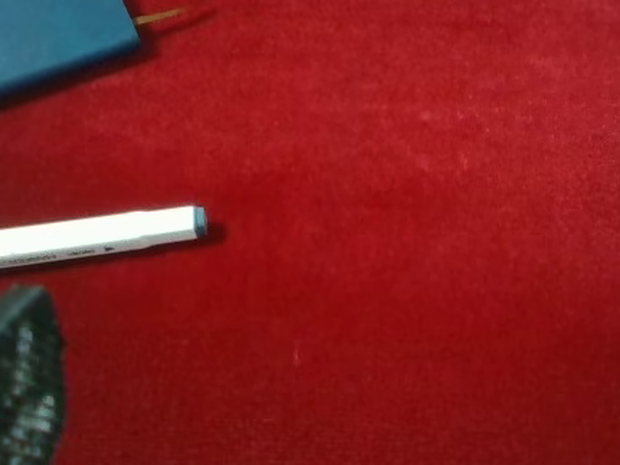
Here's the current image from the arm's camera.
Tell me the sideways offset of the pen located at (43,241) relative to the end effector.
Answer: 14.9 centimeters to the left
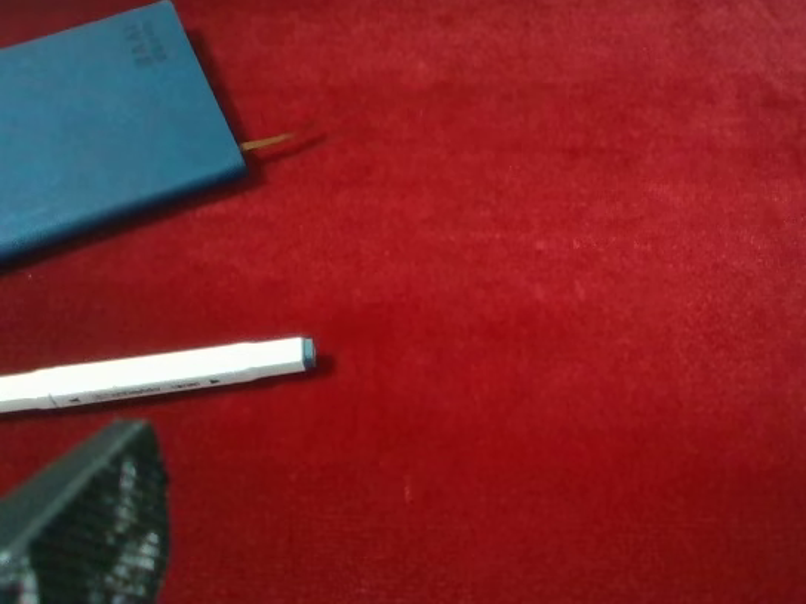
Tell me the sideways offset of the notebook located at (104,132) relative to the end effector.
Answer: 20.8 centimeters to the left
